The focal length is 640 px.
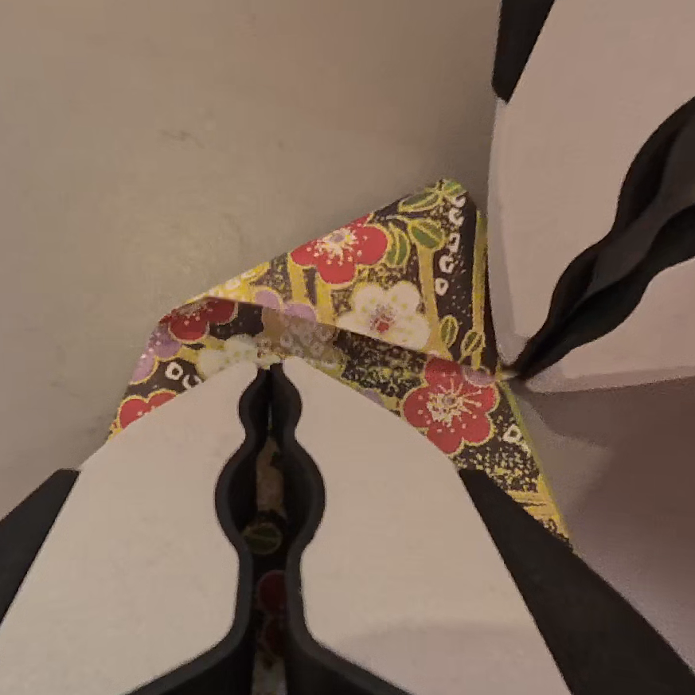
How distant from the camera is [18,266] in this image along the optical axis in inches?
5.89

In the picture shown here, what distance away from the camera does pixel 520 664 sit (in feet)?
0.220

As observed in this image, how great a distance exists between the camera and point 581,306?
129 mm

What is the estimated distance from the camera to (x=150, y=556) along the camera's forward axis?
0.076 metres

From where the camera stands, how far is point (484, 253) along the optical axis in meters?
0.144

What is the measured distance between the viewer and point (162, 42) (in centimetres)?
16.3

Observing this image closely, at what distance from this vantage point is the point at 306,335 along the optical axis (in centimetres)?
14.1

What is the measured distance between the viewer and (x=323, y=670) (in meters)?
0.065

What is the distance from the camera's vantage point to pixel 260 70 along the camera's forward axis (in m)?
0.162
